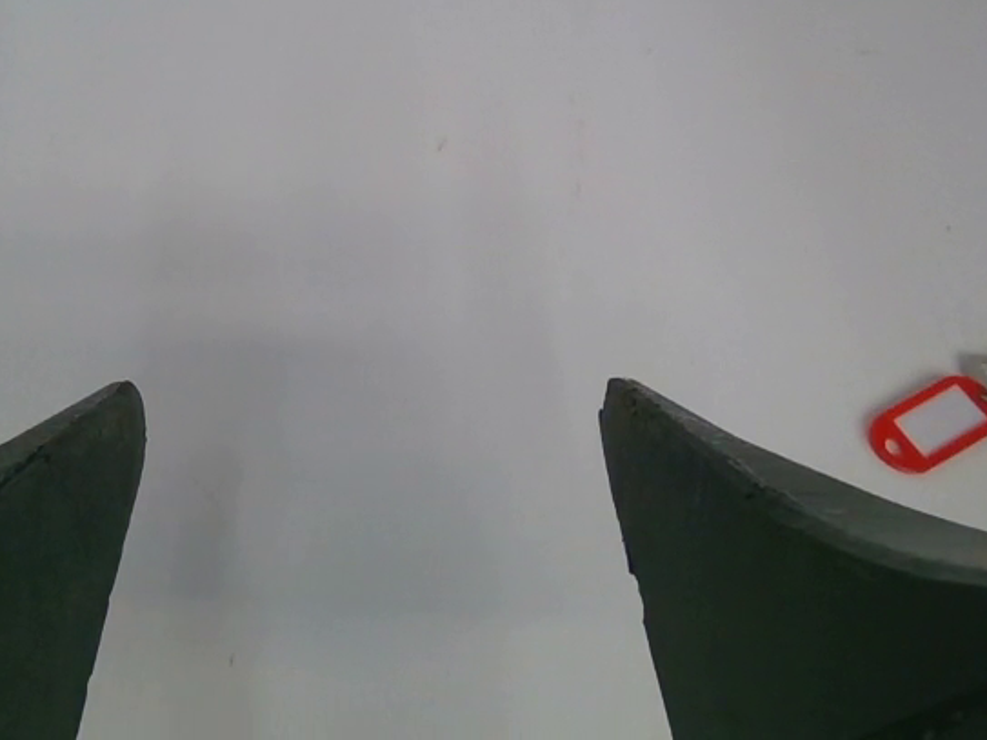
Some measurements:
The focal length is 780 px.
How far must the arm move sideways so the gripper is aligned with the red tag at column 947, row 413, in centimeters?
Best guess: 19 cm to the right.
